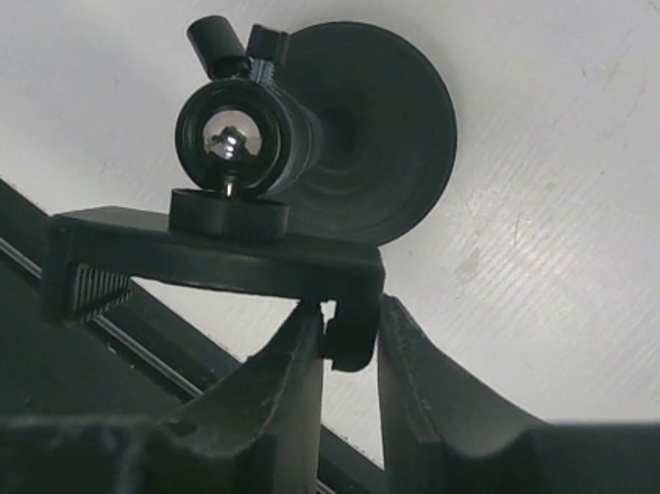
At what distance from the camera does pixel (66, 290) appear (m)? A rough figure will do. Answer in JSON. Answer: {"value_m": 0.13}
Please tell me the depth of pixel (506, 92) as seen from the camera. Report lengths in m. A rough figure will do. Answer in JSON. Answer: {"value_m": 0.29}
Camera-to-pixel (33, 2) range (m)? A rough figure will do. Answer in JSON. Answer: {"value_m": 0.32}
